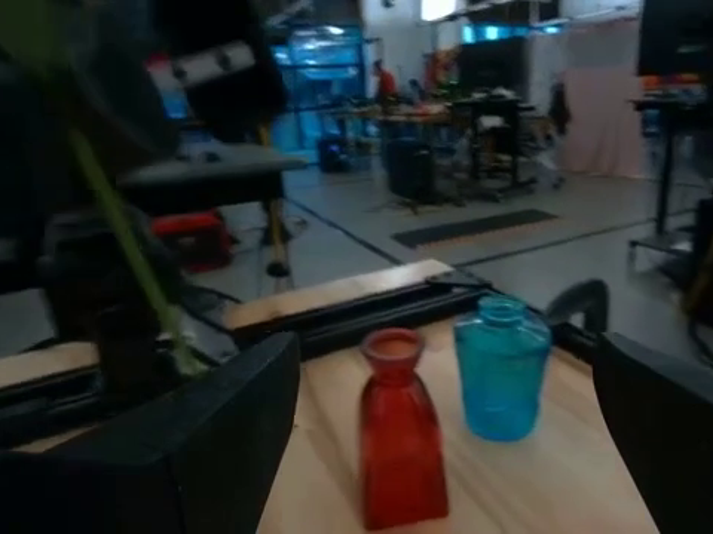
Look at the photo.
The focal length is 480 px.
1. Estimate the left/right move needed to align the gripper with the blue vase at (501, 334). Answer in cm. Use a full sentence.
The side-to-side move that centers the gripper on the blue vase at (501, 334) is 5.4 cm right.
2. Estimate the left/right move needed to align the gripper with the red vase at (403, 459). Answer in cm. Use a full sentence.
The side-to-side move that centers the gripper on the red vase at (403, 459) is 1.2 cm left.
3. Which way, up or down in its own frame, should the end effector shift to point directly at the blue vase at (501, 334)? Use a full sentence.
For pointing at the blue vase at (501, 334), the required vertical shift in the gripper's own frame is down.
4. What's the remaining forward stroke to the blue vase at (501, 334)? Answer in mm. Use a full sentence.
The forward offset of the blue vase at (501, 334) from the gripper's fingertips along the gripper's axis is 198 mm.
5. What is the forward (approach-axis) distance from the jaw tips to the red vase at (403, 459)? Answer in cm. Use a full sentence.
Only counting the approach direction, the red vase at (403, 459) is forward of the fingertip plane by 11.6 cm.
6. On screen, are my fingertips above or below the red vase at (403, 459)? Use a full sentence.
The fingertips appear above the red vase at (403, 459) in the image.
